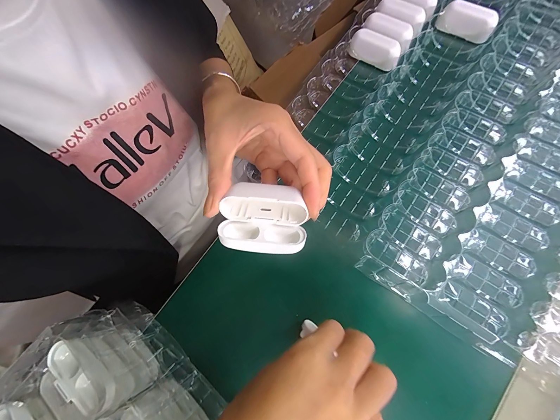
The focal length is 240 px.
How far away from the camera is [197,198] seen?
0.333 m

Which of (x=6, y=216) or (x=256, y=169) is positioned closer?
(x=6, y=216)

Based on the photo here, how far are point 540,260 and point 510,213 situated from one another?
5.0 cm

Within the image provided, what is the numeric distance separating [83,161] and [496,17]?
462mm

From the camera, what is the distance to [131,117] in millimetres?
204

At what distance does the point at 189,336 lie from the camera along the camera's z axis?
250 millimetres

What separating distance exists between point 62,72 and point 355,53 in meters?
0.304

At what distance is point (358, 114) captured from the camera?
28.0 cm

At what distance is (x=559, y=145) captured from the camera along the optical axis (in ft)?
0.845

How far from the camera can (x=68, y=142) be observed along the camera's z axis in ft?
0.572

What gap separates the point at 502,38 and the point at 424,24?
0.092m

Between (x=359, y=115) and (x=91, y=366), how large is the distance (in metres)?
0.349

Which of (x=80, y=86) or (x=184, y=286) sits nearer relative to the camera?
(x=80, y=86)

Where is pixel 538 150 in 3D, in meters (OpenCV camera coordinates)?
(0.278, -0.064, 0.258)

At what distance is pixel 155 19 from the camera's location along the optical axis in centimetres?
20.1

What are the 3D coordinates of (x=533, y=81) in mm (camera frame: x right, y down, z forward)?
(301, -153, 284)

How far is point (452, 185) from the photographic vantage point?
0.259 m

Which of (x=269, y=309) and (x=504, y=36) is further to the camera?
(x=504, y=36)

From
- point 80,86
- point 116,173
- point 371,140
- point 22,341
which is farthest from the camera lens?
point 22,341

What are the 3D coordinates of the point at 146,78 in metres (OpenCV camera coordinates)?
(-0.114, -0.112, 0.206)

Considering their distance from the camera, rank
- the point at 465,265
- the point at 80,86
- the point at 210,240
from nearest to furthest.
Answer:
1. the point at 80,86
2. the point at 465,265
3. the point at 210,240

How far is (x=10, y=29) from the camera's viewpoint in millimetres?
128

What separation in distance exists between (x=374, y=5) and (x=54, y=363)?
51.4cm
